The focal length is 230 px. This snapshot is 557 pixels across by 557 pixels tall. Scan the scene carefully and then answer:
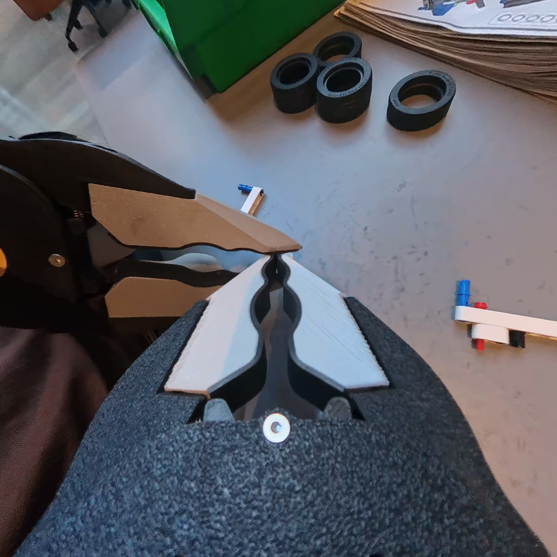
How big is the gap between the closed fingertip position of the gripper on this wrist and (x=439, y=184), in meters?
0.12

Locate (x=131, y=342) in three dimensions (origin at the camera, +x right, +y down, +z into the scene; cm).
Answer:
(-15.4, 6.7, 24.5)

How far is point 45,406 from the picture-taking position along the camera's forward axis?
17.0 cm

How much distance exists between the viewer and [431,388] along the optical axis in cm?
6.4

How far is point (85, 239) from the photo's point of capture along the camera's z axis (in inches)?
4.35

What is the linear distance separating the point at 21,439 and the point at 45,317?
0.372 feet

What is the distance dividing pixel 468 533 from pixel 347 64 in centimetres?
26.0

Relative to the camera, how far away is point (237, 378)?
0.07 m

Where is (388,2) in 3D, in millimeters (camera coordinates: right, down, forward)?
(97, -241, 205)

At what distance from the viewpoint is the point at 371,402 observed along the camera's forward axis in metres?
0.06

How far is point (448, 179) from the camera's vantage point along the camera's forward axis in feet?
0.52

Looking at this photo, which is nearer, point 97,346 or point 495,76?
point 495,76

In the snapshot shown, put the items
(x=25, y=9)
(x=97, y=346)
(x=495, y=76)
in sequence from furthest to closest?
(x=25, y=9), (x=97, y=346), (x=495, y=76)

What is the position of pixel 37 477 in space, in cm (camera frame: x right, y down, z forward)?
(-15.5, 12.8, 15.0)

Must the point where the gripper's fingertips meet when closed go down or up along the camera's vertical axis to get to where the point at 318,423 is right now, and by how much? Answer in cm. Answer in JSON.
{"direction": "down", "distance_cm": 4.6}

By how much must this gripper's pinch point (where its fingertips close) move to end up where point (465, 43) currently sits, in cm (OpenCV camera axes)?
(13.6, -15.7, 1.7)

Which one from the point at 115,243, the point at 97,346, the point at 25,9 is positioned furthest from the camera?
the point at 25,9

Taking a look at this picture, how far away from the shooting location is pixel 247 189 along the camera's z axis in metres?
0.20

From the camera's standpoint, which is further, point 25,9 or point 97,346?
point 25,9

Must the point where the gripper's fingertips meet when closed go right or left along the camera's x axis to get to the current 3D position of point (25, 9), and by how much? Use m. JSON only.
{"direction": "left", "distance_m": 0.356}

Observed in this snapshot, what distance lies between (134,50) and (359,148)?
0.38m

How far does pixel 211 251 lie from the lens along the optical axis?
0.20 meters

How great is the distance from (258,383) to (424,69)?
266 mm

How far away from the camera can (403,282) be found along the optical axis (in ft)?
0.49

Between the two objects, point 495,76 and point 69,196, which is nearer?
point 69,196

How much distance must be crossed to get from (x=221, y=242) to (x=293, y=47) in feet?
0.85

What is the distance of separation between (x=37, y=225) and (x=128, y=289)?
41 millimetres
